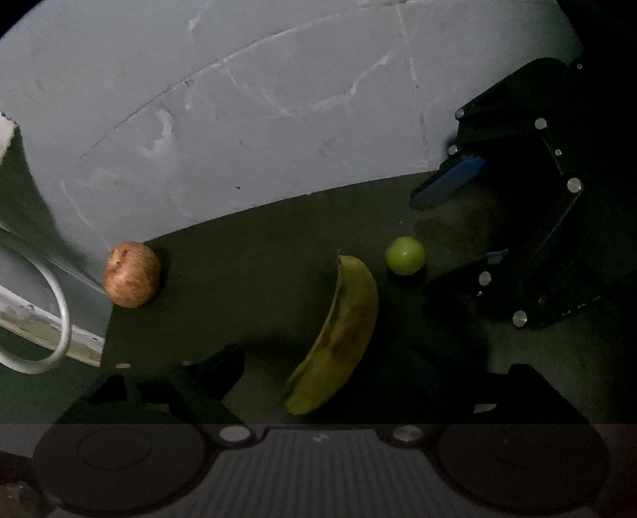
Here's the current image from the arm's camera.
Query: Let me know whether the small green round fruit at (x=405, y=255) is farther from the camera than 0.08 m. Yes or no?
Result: Yes
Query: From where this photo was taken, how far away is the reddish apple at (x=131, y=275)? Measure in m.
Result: ~0.234 m
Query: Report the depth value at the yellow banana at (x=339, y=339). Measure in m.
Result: ~0.141 m
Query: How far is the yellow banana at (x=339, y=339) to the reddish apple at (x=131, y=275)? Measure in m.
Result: ~0.209 m
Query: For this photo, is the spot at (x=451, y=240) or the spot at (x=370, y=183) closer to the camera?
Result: The spot at (x=451, y=240)
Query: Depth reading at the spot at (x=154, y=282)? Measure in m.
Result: ~0.255 m
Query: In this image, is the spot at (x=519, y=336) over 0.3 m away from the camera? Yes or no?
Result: No
